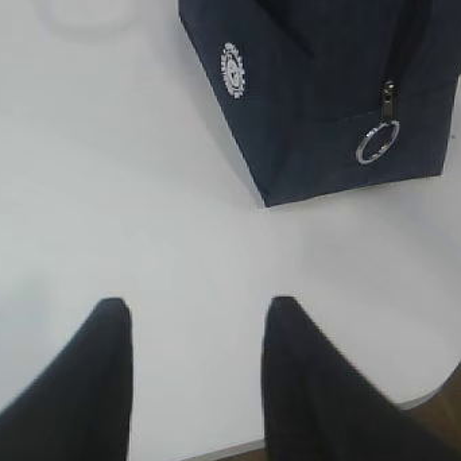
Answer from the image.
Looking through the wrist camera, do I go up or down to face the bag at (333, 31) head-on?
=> up
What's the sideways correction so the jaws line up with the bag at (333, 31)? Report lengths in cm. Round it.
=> 7 right
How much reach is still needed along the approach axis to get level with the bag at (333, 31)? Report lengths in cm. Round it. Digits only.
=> 22
